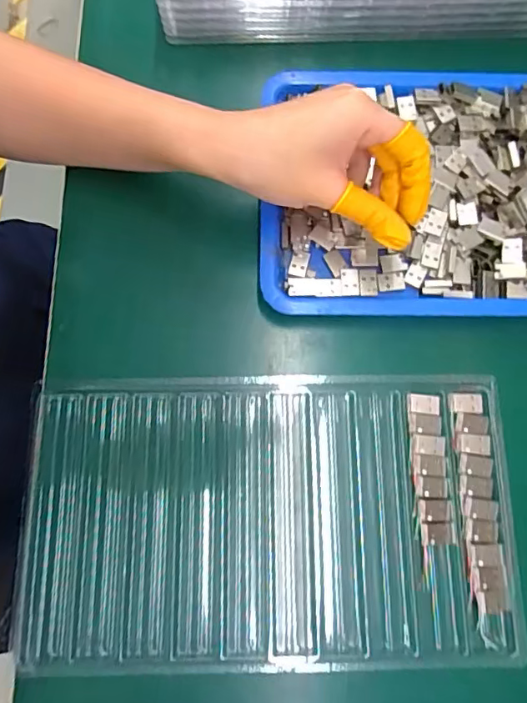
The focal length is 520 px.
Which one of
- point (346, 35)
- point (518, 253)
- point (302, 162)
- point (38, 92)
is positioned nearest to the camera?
point (302, 162)

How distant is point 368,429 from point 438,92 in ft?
0.765

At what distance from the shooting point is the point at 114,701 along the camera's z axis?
0.322 metres

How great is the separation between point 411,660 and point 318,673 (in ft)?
0.175

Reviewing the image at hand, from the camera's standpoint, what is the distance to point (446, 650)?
317 millimetres

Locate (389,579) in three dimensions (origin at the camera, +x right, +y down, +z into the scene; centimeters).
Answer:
(7.5, 13.3, 32.2)

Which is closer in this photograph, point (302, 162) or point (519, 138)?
point (302, 162)

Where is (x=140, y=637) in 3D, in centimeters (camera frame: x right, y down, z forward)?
(-7.0, 16.3, 31.7)

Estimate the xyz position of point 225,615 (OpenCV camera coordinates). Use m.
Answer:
(-0.022, 0.152, 0.320)

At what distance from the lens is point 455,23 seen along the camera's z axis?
358 millimetres

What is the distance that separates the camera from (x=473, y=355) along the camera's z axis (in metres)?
0.343

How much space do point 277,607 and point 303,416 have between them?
0.110 m

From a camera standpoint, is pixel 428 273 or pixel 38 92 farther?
pixel 428 273

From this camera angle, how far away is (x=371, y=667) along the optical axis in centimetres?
31.7

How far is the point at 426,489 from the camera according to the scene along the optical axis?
322 millimetres

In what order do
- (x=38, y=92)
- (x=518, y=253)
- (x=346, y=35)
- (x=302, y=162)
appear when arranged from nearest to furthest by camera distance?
1. (x=302, y=162)
2. (x=38, y=92)
3. (x=518, y=253)
4. (x=346, y=35)

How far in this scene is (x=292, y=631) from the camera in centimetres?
31.6

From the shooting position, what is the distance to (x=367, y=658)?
0.312 m

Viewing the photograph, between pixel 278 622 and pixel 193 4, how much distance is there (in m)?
0.405

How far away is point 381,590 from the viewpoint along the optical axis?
0.321 meters

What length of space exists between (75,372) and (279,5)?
287mm

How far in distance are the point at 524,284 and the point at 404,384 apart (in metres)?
0.099

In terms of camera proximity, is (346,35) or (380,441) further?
(346,35)
